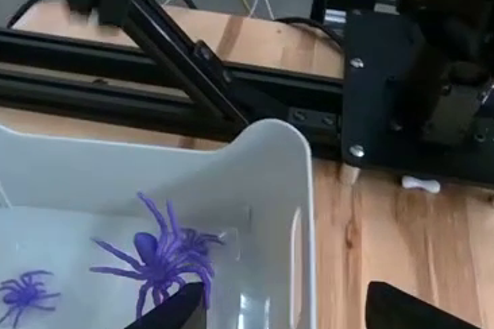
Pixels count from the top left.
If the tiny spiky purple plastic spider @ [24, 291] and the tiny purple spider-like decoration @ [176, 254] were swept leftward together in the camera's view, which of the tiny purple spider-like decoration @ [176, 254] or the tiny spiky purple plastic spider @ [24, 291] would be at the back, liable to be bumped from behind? the tiny purple spider-like decoration
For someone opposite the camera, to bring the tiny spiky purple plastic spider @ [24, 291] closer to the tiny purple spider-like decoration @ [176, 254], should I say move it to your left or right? left
